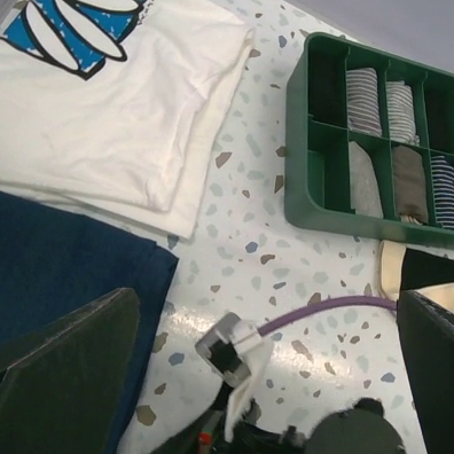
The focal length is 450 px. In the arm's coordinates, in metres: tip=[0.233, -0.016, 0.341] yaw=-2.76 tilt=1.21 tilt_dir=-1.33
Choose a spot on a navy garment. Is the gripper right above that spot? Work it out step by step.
Navy garment: pixel (7, 264)
Going straight down, the gripper lands at: (160, 355)
Gap right in the image ≈ -0.140 m
Gap up in the image ≈ 0.070 m
Image right, in the arm's axes = (cos(yaw), sin(yaw)) = (cos(-2.76), sin(-2.76)) = (-0.928, -0.372)
Image up, in the arm's axes = (-sin(yaw), cos(yaw)) = (0.372, -0.928)
Move = gap right · image right + gap up · image up = -0.140 · (-0.928, -0.372) + 0.070 · (0.372, -0.928) = (0.156, -0.013) m
Target = tip + move = (0.233, -0.016) + (0.156, -0.013) = (0.389, -0.029) m
Length of the move = √(0.156² + (-0.013)²) = 0.157 m
Lined up (within 0.02 m)? 0.157 ≥ 0.02, so no
